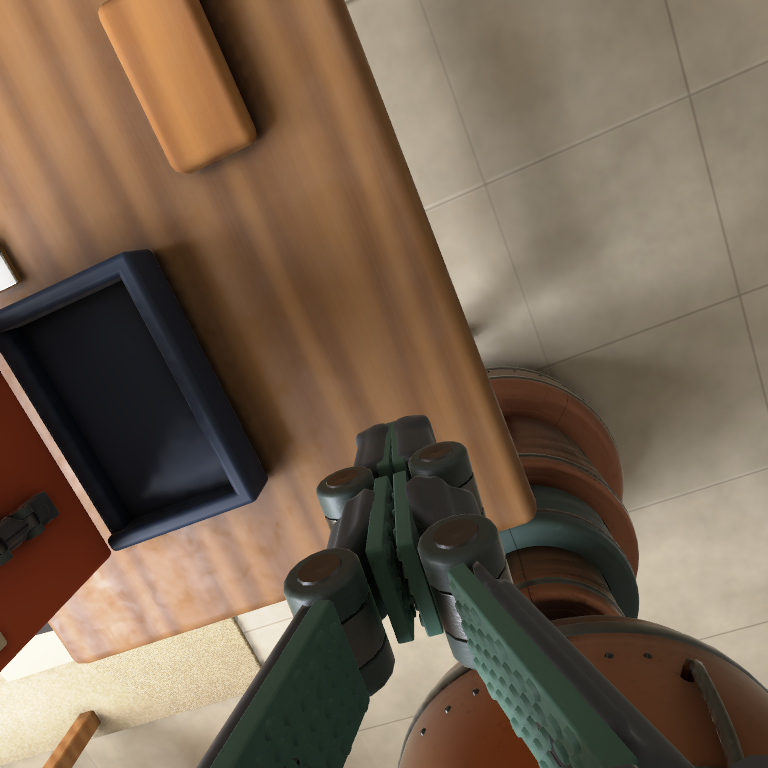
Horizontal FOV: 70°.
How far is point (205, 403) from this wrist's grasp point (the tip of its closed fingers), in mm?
386

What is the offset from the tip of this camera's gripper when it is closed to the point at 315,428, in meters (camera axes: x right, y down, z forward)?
(-0.076, 0.017, 0.397)

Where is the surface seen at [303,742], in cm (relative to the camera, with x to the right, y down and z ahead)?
(-1.2, 5.5, 8.5)

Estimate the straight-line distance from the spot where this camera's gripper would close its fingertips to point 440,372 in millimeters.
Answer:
376

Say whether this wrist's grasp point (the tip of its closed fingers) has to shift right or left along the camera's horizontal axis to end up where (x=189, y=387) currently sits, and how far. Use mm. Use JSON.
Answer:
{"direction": "left", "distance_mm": 185}

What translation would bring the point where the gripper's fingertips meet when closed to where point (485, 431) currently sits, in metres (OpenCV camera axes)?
(0.096, 0.019, 0.385)

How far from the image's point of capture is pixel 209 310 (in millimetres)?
537

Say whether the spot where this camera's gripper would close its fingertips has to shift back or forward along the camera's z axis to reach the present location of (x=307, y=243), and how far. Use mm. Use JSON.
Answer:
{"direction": "forward", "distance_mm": 344}

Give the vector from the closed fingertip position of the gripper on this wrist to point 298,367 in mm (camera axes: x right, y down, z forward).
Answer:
(-90, -45, 379)

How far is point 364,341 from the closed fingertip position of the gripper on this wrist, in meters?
0.375

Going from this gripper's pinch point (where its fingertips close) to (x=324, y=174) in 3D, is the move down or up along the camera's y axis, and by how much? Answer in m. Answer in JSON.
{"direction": "up", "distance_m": 0.216}

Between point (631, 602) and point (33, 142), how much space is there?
932mm

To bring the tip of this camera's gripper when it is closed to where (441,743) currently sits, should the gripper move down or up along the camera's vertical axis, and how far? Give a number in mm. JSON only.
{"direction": "down", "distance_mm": 268}

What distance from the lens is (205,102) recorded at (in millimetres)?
456

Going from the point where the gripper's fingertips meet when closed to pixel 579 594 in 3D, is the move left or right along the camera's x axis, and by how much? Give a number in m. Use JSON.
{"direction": "right", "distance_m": 0.244}

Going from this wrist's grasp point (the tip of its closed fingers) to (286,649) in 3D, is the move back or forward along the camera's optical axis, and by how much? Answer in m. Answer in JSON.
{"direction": "back", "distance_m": 0.077}

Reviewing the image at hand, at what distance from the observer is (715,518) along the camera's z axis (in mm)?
1424

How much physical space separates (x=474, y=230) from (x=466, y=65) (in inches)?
13.32

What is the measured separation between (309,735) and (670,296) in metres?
1.388

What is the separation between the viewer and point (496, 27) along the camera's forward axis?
1.145 meters
